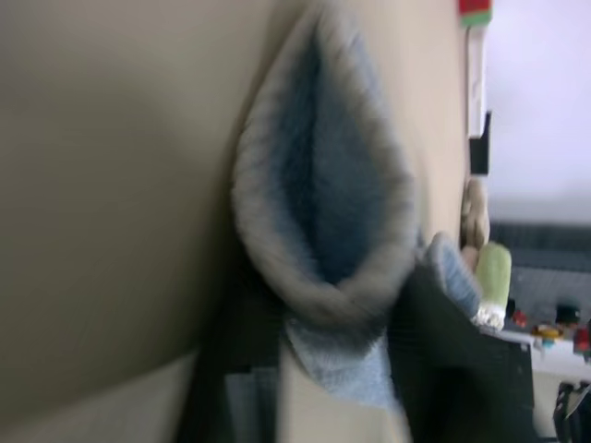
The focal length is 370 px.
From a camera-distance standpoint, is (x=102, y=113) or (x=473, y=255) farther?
(x=473, y=255)

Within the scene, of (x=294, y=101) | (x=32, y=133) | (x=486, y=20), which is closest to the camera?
(x=32, y=133)

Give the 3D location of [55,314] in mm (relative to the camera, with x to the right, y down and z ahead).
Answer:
(-38, 14, 57)

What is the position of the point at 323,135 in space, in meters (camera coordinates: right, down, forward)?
(0.006, -0.019, 0.081)

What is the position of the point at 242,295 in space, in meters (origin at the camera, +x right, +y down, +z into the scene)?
(-0.009, 0.012, 0.062)

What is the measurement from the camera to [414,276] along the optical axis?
68 mm

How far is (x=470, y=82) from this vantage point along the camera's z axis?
61.6cm

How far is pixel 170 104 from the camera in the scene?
0.216ft

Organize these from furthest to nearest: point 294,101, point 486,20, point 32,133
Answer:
point 486,20 → point 294,101 → point 32,133

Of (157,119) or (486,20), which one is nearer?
(157,119)

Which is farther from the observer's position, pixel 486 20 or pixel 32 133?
pixel 486 20

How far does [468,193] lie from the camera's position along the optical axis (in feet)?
2.236

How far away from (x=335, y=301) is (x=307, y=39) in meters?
0.053

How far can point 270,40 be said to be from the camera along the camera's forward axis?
77mm

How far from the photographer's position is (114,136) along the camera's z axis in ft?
0.204

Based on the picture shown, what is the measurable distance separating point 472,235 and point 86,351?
70.7 centimetres

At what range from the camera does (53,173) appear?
5.5 centimetres

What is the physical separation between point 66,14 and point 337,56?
0.048 metres

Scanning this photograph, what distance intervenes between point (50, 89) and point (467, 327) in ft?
0.253

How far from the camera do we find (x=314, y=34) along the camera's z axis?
7.5 cm

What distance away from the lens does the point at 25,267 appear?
53 mm

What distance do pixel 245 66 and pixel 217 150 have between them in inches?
0.75
